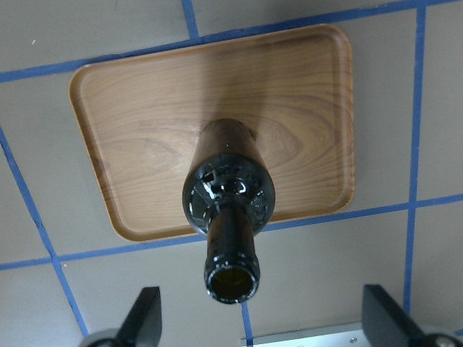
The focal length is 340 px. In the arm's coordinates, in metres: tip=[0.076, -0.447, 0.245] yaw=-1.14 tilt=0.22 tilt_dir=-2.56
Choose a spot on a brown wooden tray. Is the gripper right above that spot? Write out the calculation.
Brown wooden tray: at (143, 108)
Spot straight below the gripper: (258, 288)
Offset right in the image ~ -0.105 m
Offset up in the image ~ 0.056 m
Image right, in the arm's axes = (cos(yaw), sin(yaw)) = (cos(-1.14), sin(-1.14)) = (0.418, -0.909)
Image up, in the arm's axes = (-sin(yaw), cos(yaw)) = (0.909, 0.418)
Move = offset right * image right + offset up * image up = -0.105 * (0.418, -0.909) + 0.056 * (0.909, 0.418) = (0.007, 0.119) m
Target = tip + move = (0.076, -0.447) + (0.007, 0.119) = (0.083, -0.328) m
Distance to move = sqrt(0.007**2 + 0.119**2) = 0.119 m
Lined up (within 0.02 m)? 0.119 >= 0.02, so no
